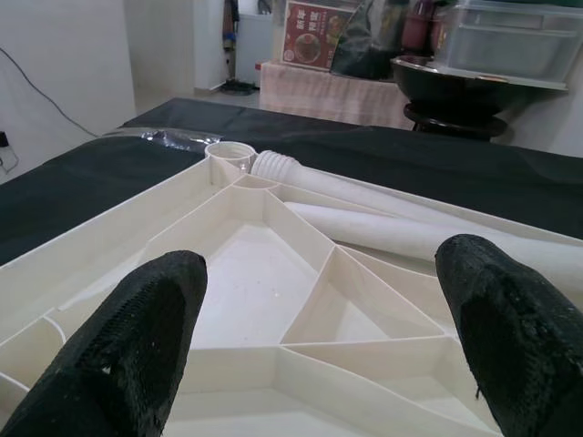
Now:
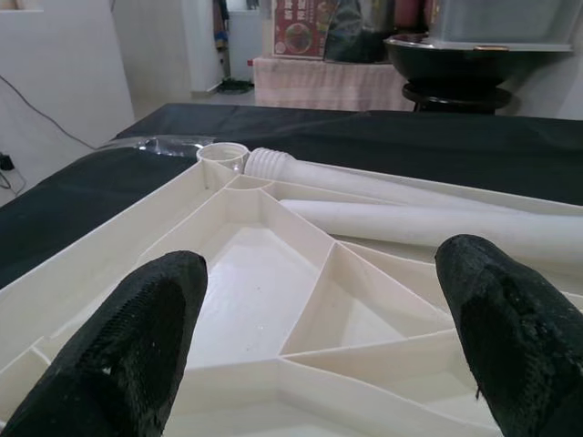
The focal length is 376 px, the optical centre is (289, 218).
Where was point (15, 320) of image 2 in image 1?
[27, 290]
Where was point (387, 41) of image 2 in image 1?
[394, 61]
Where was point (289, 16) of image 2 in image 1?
[300, 26]
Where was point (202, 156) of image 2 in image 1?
[210, 152]
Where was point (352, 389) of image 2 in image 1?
[346, 380]
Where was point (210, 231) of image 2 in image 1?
[215, 225]
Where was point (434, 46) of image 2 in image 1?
[438, 71]
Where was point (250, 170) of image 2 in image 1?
[256, 171]
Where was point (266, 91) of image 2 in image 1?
[271, 96]
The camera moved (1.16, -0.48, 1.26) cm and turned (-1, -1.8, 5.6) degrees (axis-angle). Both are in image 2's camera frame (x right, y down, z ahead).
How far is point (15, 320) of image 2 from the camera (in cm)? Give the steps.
Same point in image 1: (27, 290)
Lens distortion: small
With the camera's turn undone = (27, 290) rotated by (1, 1.8, -5.6) degrees = (53, 306)
Shift in x = 53 − 15 = 38 px
Pixels from centre = 53 − 289 = -236 px
Depth = (focal length × move right − pixels from centre × move ahead) / shift = (376 × 1.16 − (-236) × 1.26) / 38 = (436.16 − (-297.36)) / 38 = 733.52 / 38 = 19.3 cm
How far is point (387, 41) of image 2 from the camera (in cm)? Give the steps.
Same point in image 1: (394, 61)
Lens distortion: small
With the camera's turn undone = (394, 61) rotated by (1, 1.8, -5.6) degrees = (391, 42)
Shift in x = 391 − 387 = 4 px, too small to triangulate
Depth by eye ≈ 92.9 cm
